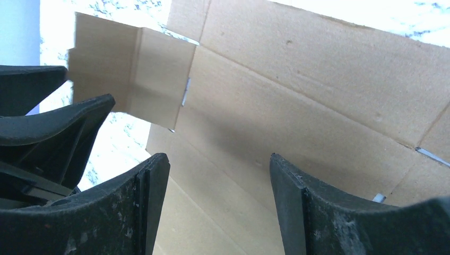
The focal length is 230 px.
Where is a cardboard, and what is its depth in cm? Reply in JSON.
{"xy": [130, 61], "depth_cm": 21.9}
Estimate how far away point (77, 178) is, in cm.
17.1
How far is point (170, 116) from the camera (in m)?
0.241
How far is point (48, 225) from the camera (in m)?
0.050
